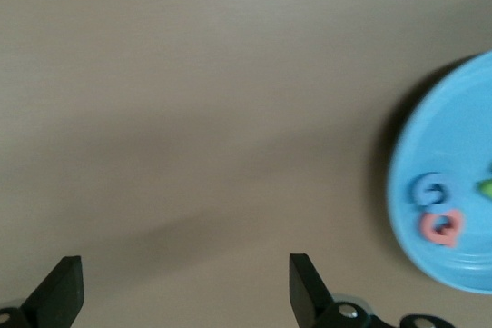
Prompt: Lateral offset, tool tip to the blue plate located at x=444, y=164? I need it in centimetres.
Response: Right by 19.9 centimetres

Prompt: Compute the depth of the blue plate located at x=444, y=164 in camera coordinates. I need it in centimetres.
Response: 27.6 centimetres

